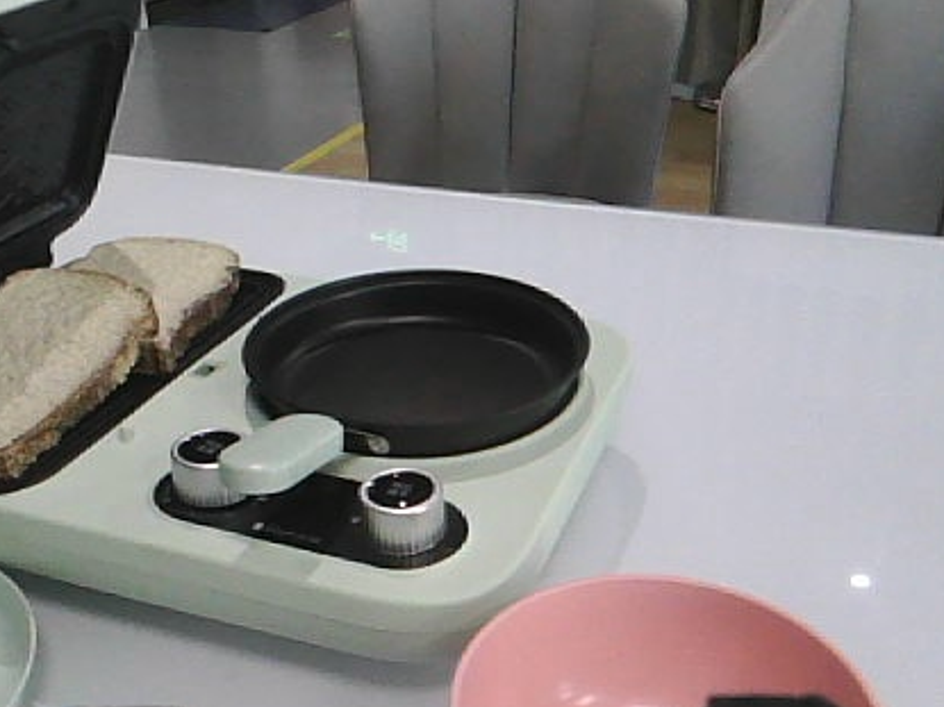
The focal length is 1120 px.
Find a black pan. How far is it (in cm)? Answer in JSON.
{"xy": [437, 362], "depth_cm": 56.1}
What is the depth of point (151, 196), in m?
0.956
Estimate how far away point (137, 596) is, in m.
0.458
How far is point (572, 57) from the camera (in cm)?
169.9
